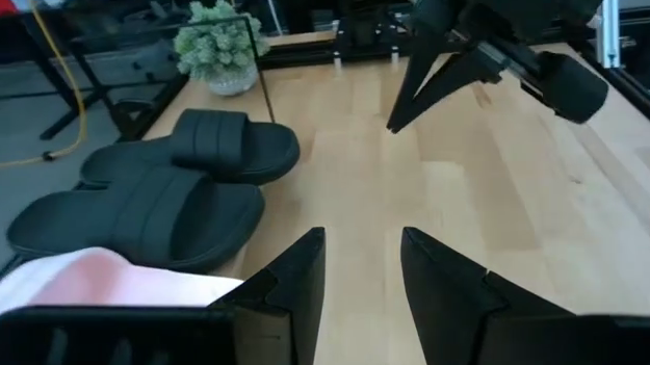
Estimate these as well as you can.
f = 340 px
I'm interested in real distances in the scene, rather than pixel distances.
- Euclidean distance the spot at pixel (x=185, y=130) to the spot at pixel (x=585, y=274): 38.5 cm
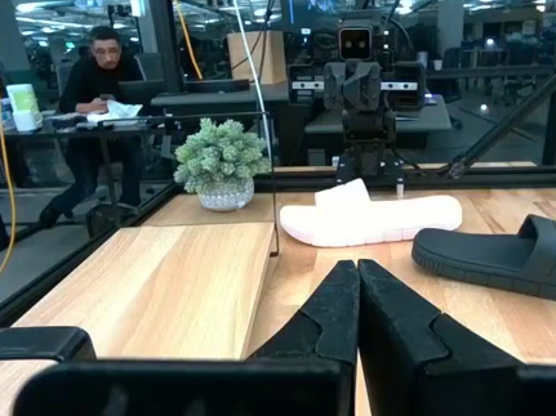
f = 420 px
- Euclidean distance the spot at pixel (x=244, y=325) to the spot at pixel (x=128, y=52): 270.3 cm
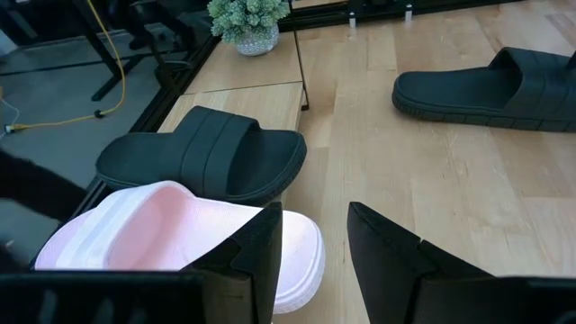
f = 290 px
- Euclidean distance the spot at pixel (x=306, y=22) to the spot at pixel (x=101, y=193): 51.8 cm
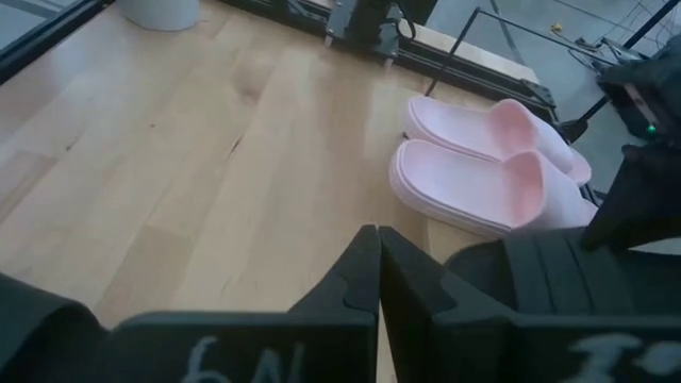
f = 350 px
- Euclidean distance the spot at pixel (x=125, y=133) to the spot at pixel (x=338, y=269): 36.2 cm
